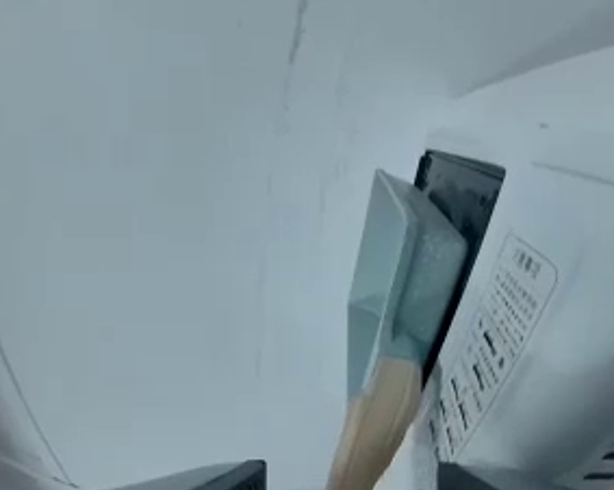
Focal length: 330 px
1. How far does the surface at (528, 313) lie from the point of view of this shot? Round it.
I'd estimate 9 centimetres.
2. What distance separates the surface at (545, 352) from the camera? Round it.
8 centimetres or so.
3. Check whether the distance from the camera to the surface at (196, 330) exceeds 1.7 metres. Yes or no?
no
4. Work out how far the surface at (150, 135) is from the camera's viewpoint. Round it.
Looks like 68 centimetres.
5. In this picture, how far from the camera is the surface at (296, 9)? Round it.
It's roughly 56 centimetres from the lens.
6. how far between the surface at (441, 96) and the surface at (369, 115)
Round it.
Close to 13 centimetres.
